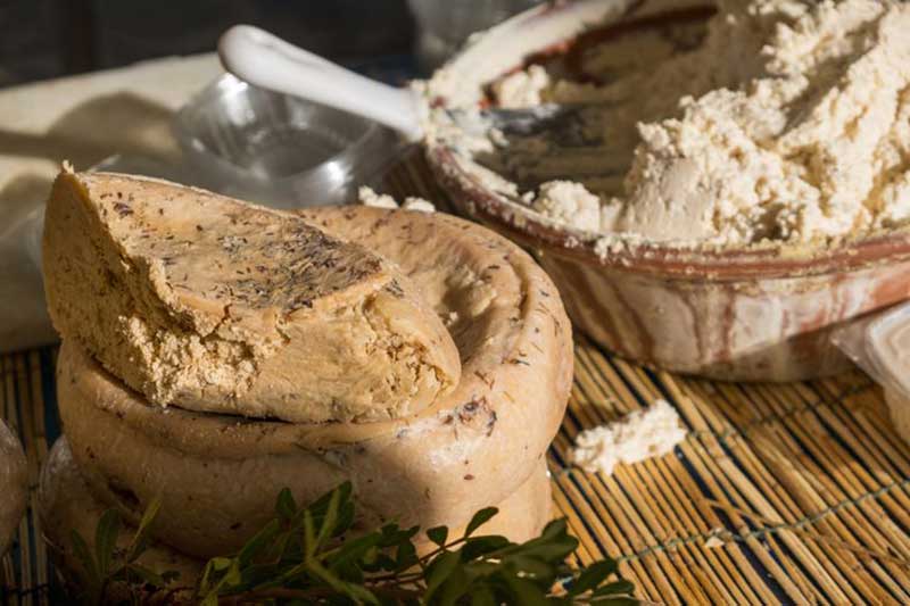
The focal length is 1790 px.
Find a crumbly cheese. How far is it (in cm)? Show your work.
Position in the image: (629, 439)
Edge pixels: (572, 459), (679, 421)
Apparent size = sqrt((679 - 572)^2 + (459 - 421)^2) = 114 px
Actual size: about 4.7 cm
Distance from the camera = focal length * actual size / apparent size = 1790 * 4.7 / 114 = 73.8 cm
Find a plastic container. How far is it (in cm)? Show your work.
Position in the image: (279, 147)
Edge pixels: (174, 129), (393, 163)
Apparent size = sqrt((393 - 174)^2 + (163 - 129)^2) = 222 px
Actual size: about 11.7 cm
Distance from the camera = focal length * actual size / apparent size = 1790 * 11.7 / 222 = 94.3 cm
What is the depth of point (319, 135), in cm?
97.0
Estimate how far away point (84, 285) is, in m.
0.629
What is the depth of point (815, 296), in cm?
72.6
